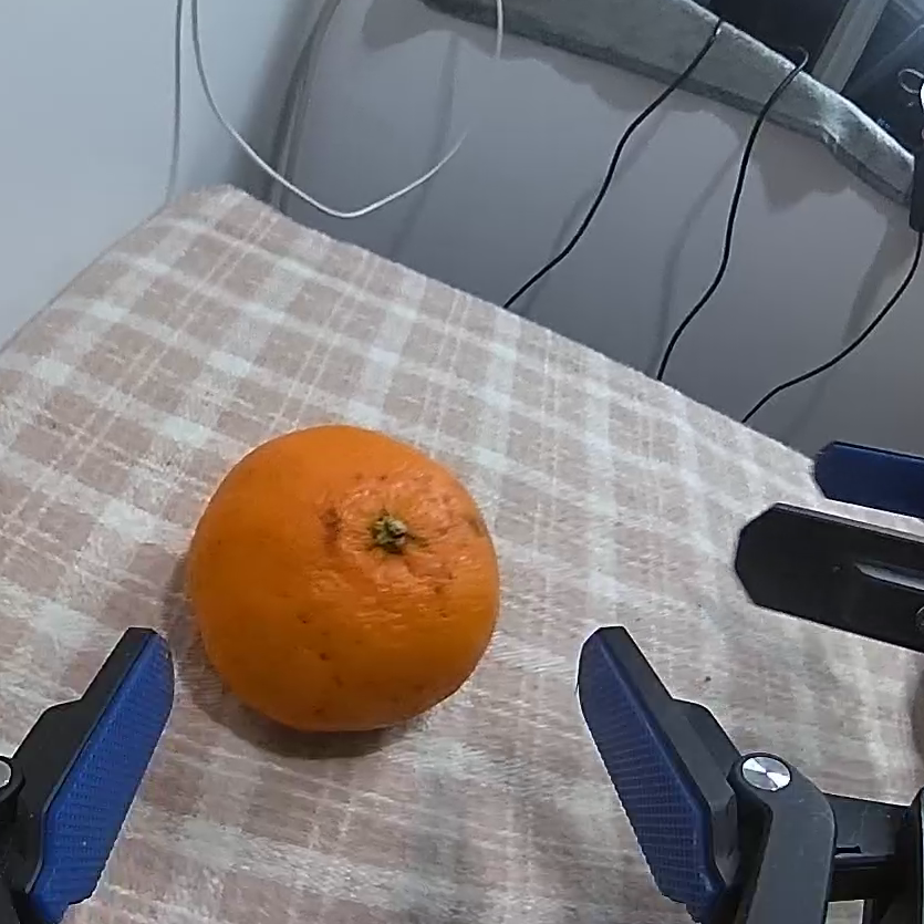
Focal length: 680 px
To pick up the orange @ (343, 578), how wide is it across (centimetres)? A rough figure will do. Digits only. 7
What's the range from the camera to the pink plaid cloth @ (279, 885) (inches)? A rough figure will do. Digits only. 5
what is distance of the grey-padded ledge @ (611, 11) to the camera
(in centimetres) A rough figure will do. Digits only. 35
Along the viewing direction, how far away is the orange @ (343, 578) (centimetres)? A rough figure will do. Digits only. 13
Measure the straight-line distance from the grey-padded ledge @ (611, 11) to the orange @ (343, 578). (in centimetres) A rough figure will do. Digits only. 42
